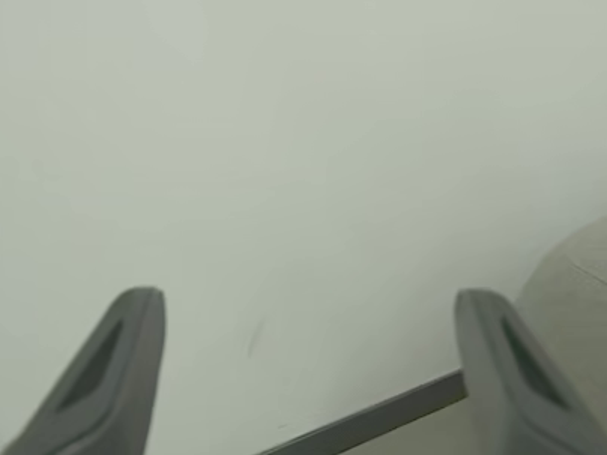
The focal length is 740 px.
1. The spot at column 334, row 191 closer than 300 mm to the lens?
Nope.
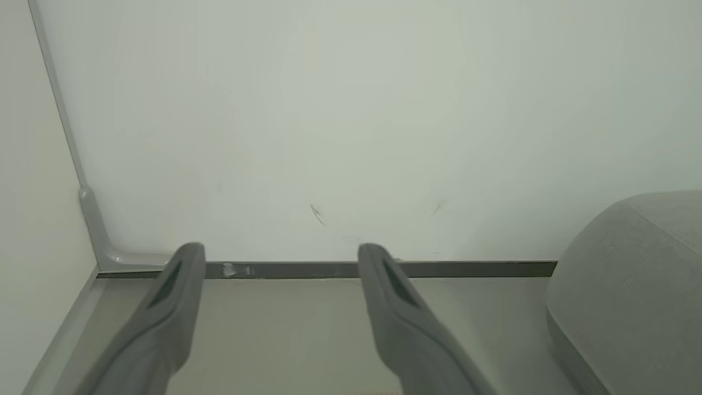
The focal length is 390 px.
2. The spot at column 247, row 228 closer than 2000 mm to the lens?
Yep.
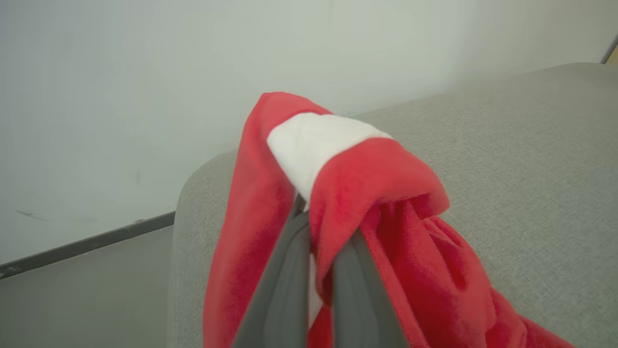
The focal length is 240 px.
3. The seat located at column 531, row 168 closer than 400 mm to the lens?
Yep.
